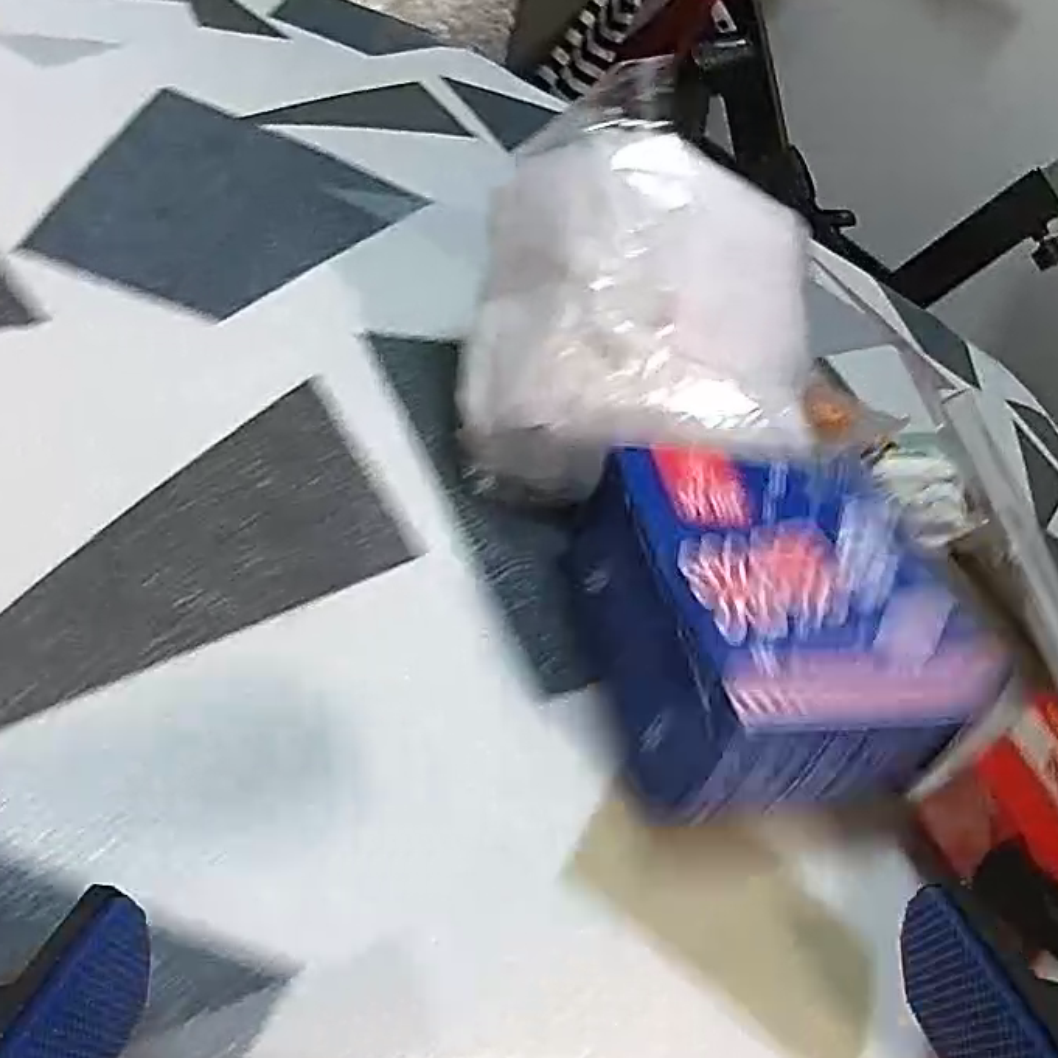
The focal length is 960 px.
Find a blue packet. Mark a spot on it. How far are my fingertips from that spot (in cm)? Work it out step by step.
Where the fingertips would meet: pixel (515, 864), depth ≈ 13.1 cm
Blue packet: pixel (771, 639), depth ≈ 19.0 cm
Ahead = object depth - fingertip depth = 19.0 - 13.1 = 5.9 cm
Right of the fingertips ≈ 5.2 cm
Down from the fingertips ≈ -3.0 cm
Total distance = √(ahead² + right² + down²) = √(5.9² + 5.2² + (-3.0)²) = 8.4 cm
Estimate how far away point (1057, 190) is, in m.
0.890
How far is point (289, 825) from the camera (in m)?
0.164
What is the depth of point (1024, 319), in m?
1.181
